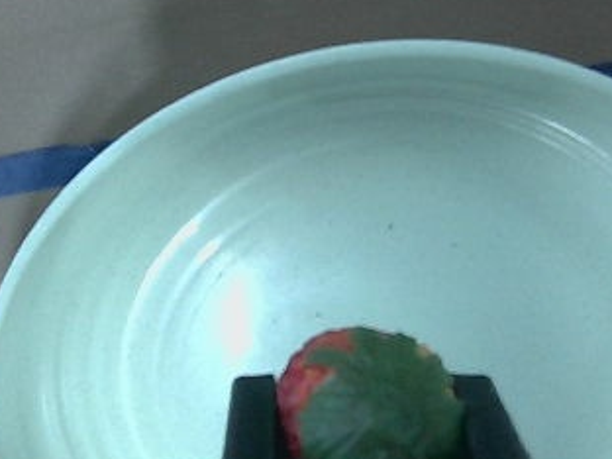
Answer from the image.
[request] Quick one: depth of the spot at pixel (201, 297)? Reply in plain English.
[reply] Measured from the camera, the spot at pixel (201, 297) is 221 mm away.
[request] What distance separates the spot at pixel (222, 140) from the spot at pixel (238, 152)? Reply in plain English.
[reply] Measured in 3D, the distance from the spot at pixel (222, 140) to the spot at pixel (238, 152) is 6 mm.
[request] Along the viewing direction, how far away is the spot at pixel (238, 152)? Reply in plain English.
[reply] The spot at pixel (238, 152) has a depth from the camera of 199 mm.
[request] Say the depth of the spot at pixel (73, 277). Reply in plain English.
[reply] The distance from the camera to the spot at pixel (73, 277) is 206 mm.
